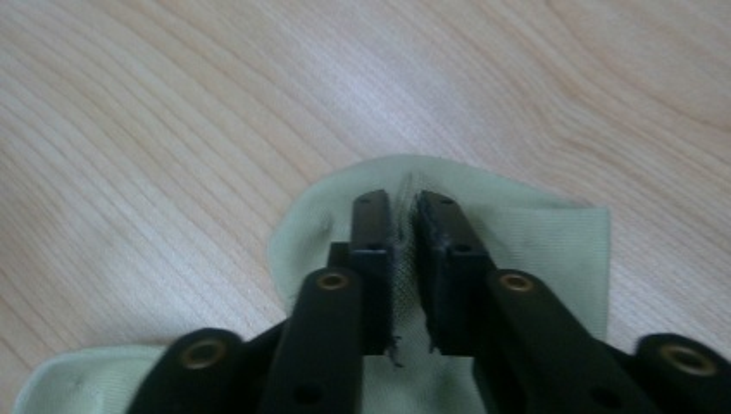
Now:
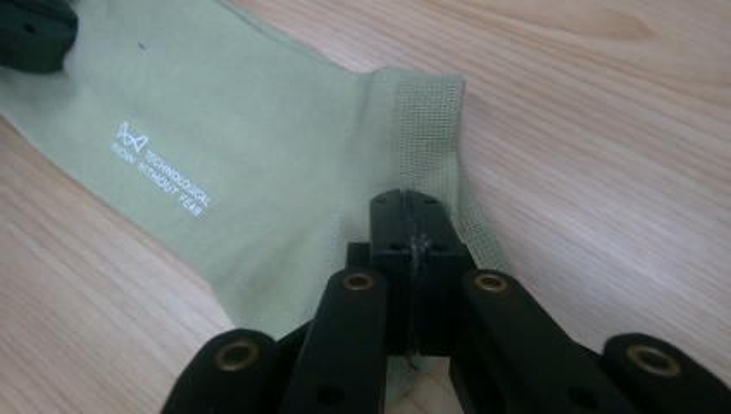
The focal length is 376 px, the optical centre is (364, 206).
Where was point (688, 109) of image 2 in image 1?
out of view
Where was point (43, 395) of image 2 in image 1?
out of view
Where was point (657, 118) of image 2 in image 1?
out of view
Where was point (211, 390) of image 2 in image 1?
on the gripper
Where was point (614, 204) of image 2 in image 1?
out of view
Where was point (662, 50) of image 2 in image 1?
out of view
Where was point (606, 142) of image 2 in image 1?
out of view
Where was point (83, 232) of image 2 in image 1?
out of view
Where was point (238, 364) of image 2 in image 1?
on the gripper
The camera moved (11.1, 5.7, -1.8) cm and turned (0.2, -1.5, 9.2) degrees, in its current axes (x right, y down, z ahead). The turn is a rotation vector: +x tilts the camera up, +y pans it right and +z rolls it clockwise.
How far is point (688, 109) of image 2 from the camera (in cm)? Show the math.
Same point in image 1: out of view, so can't triangulate
Depth ~ 11.7 cm
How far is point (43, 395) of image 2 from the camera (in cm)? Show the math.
Same point in image 1: out of view, so can't triangulate
Depth ~ 11.3 cm
